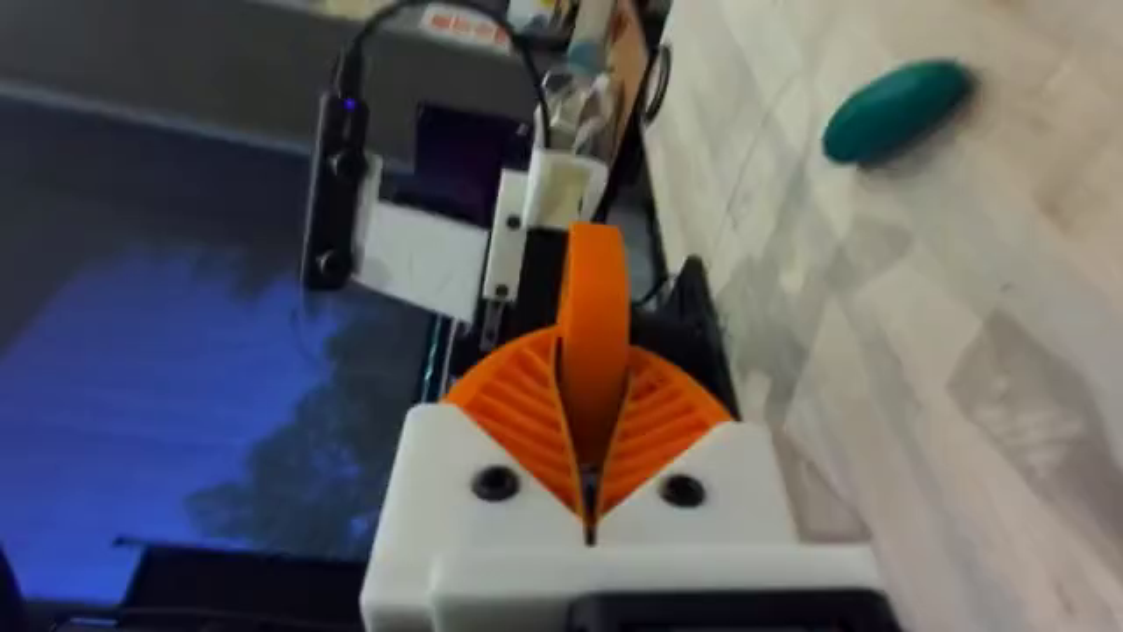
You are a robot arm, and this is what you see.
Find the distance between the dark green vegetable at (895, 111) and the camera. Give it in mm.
300 millimeters.
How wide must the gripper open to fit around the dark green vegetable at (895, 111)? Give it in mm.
35 millimeters.
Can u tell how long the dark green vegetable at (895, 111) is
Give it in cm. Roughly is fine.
8 centimeters.
